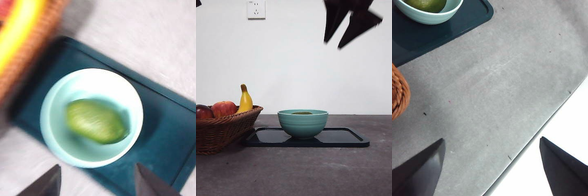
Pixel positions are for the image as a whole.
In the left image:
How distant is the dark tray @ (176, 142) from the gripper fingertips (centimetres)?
Around 21.6 centimetres

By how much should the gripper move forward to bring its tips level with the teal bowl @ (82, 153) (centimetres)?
Around 15.8 centimetres

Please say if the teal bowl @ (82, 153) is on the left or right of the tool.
Left

